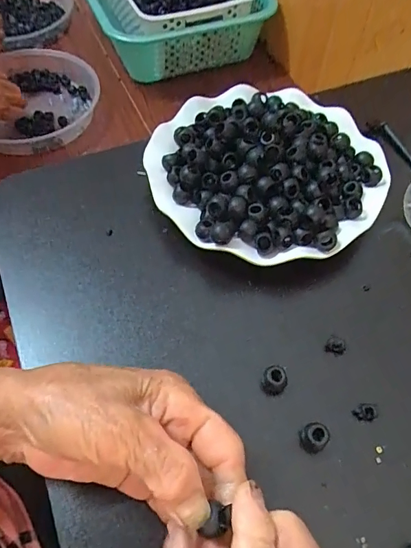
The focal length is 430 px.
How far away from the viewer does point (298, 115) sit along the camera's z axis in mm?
344

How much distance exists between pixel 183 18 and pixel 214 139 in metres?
0.42

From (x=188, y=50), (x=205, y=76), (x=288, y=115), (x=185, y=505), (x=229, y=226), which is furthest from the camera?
(x=205, y=76)

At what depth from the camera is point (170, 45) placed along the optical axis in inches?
25.59

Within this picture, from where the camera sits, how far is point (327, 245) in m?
0.30

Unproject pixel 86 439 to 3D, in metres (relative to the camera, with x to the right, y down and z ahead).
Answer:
(-0.051, 0.071, 0.185)

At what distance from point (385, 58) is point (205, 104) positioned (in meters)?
0.35

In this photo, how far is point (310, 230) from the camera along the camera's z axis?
0.29 m

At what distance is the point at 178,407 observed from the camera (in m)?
0.21

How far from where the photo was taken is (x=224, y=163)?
31.4 cm

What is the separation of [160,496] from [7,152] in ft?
2.10

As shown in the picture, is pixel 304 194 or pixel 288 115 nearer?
pixel 304 194

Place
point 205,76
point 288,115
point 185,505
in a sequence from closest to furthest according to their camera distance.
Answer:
point 185,505 < point 288,115 < point 205,76

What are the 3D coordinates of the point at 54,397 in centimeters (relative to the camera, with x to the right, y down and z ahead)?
(-6.8, 5.6, 19.5)

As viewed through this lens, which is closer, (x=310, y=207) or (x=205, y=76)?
(x=310, y=207)

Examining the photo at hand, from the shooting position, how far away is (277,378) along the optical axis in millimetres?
268

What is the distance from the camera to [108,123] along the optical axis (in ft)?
2.27

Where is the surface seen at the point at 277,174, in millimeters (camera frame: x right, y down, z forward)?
(50, -69, 303)

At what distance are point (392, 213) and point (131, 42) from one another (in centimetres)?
53.7

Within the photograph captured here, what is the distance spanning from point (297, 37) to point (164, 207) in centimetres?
49.0

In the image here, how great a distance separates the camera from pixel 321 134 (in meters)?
0.33

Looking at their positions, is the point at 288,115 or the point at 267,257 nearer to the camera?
the point at 267,257

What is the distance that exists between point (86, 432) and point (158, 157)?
21.7 cm
